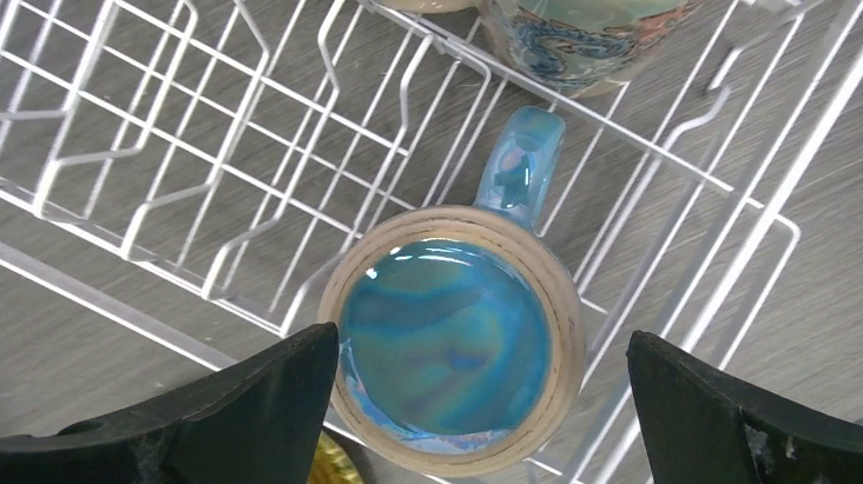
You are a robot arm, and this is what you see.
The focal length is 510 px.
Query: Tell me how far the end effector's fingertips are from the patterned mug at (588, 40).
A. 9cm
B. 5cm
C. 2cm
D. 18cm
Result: A
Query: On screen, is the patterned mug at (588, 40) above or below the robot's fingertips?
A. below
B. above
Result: B
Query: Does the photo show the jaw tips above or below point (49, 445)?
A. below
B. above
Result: B
